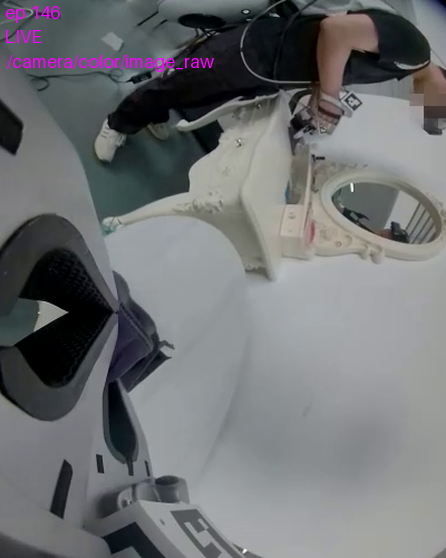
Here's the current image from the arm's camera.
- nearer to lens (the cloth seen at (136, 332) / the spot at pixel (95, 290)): spot at pixel (95, 290)
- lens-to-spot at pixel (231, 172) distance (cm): 44.3
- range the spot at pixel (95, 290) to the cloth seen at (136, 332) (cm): 7.5
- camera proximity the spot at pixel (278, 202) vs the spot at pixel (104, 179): spot at pixel (278, 202)
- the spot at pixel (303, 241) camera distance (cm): 62.9
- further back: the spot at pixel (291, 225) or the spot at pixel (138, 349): spot at pixel (291, 225)
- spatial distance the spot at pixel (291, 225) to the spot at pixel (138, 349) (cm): 66.6
